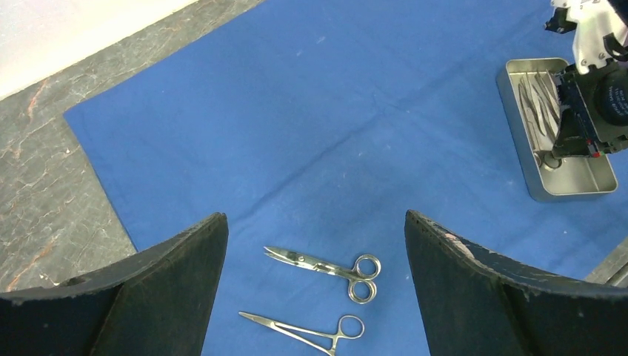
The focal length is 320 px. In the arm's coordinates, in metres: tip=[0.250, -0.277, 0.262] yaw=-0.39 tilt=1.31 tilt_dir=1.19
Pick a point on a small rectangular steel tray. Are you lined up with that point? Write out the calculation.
Small rectangular steel tray: at (583, 178)
Spot straight below the gripper: (326, 280)
Error right in the picture ≈ 0.328 m
Error up in the picture ≈ 0.119 m
Picture right, in the arm's axes = (cos(yaw), sin(yaw)) = (cos(-0.39), sin(-0.39)) = (0.925, -0.380)
Picture up, in the arm's axes = (-sin(yaw), cos(yaw)) = (0.380, 0.925)
Move = error right × picture right + error up × picture up = 0.328 × (0.925, -0.380) + 0.119 × (0.380, 0.925) = (0.349, -0.015) m
New position = tip + move = (0.250, -0.277) + (0.349, -0.015) = (0.599, -0.292) m
Distance to move = √(0.349² + (-0.015)²) = 0.349 m
Lined up (within 0.02 m)? 0.349 ≥ 0.02, so no
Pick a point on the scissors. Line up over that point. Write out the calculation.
Scissors: at (291, 257)
Spot straight below the gripper: (326, 280)
Error right in the picture ≈ -0.041 m
Error up in the picture ≈ 0.027 m
Picture right, in the arm's axes = (cos(yaw), sin(yaw)) = (cos(-0.39), sin(-0.39)) = (0.925, -0.380)
Picture up, in the arm's axes = (-sin(yaw), cos(yaw)) = (0.380, 0.925)
Move = error right × picture right + error up × picture up = -0.041 × (0.925, -0.380) + 0.027 × (0.380, 0.925) = (-0.028, 0.041) m
New position = tip + move = (0.250, -0.277) + (-0.028, 0.041) = (0.222, -0.236) m
Distance to move = √((-0.028)² + 0.041²) = 0.050 m
Already lined up (within 0.02 m)? 0.050 ≥ 0.02, so no
